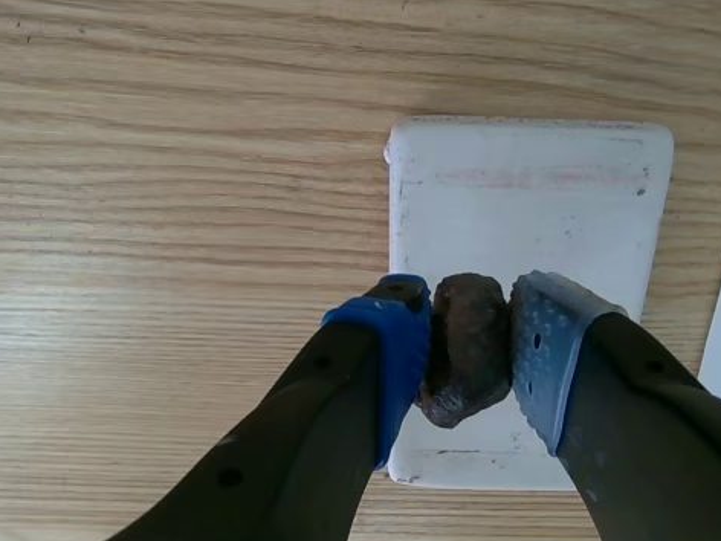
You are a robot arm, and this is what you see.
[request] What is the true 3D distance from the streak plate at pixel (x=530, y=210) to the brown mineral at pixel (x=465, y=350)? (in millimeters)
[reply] approximately 34 millimeters
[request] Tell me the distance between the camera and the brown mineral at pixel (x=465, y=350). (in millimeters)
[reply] approximately 130 millimeters
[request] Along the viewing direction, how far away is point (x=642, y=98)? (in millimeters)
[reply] approximately 131 millimeters
